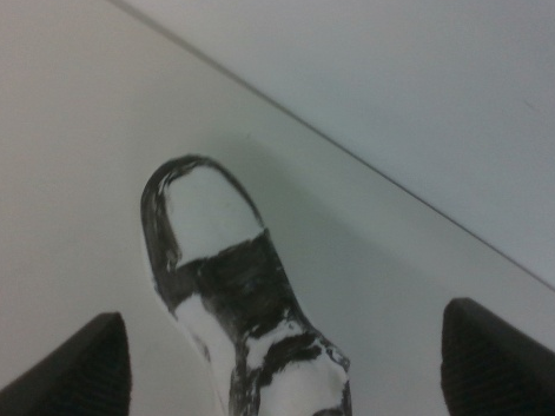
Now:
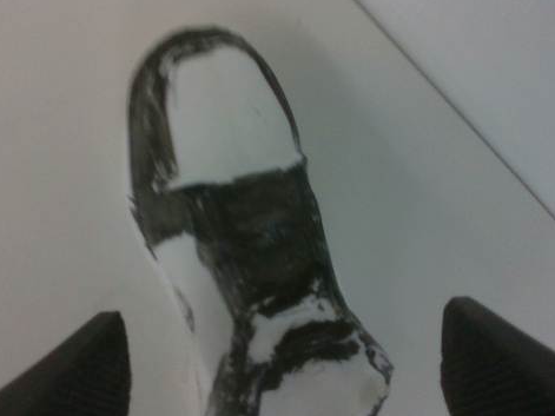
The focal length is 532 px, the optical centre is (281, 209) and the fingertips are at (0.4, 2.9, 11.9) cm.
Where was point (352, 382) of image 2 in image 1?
[321, 373]
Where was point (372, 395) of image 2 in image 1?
[338, 382]
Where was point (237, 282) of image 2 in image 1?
[232, 319]
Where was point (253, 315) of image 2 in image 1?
[246, 339]
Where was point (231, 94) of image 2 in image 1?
[208, 197]
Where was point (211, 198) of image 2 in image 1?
[206, 268]
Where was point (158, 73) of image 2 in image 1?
[158, 193]
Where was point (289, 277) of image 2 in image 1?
[267, 310]
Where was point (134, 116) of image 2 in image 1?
[146, 223]
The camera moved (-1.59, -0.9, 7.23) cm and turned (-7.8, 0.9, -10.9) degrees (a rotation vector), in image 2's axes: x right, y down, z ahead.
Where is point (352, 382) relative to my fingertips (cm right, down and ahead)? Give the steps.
In image 1: (321, 373)
Lens distortion: small
Corrected for the turn = (321, 373) rotated by (7.8, -0.9, 10.9) degrees = (288, 300)
Disparity in y = 300 - 382 = -82 px
Pixels from centre = 300 - 209 = 91 px
Depth = (focal length * move down - pixels from centre * move ahead) / disparity = (532 * (-0.9) - 91 * 7.23) / (-82) = (-478.8 - 657.93) / (-82) = -1136.73 / (-82) = 13.9 cm
Right of the camera = (x - centre x) * depth / focal length = (352 - 281) * 13.9 / 532 = 1.9 cm
Down from the camera = (y - centre y) * depth / focal length = (382 - 209) * 13.9 / 532 = 4.5 cm
Offset = (right, down, depth) - fingertips = (1.9, 4.5, 13.9) - (0.4, 2.9, 11.9) = (1.5, 1.6, 2.0) cm
If I closed now, would that point be between the fingertips? no
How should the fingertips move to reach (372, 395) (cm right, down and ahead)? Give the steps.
In image 1: (338, 382)
Lens distortion: small
Corrected for the turn = (338, 382) rotated by (7.8, -0.9, 10.9) degrees = (302, 312)
Disparity in y = 312 - 395 = -83 px
Pixels from centre = 312 - 209 = 103 px
Depth = (focal length * move down - pixels from centre * move ahead) / disparity = (532 * (-0.9) - 103 * 7.23) / (-83) = (-478.8 - 744.69) / (-83) = -1223.49 / (-83) = 14.7 cm
Right of the camera = (x - centre x) * depth / focal length = (372 - 281) * 14.7 / 532 = 2.5 cm
Down from the camera = (y - centre y) * depth / focal length = (395 - 209) * 14.7 / 532 = 5.1 cm
Offset = (right, down, depth) - fingertips = (2.5, 5.1, 14.7) - (0.4, 2.9, 11.9) = (2.1, 2.2, 2.8) cm
If I closed now, would that point be between the fingertips? no
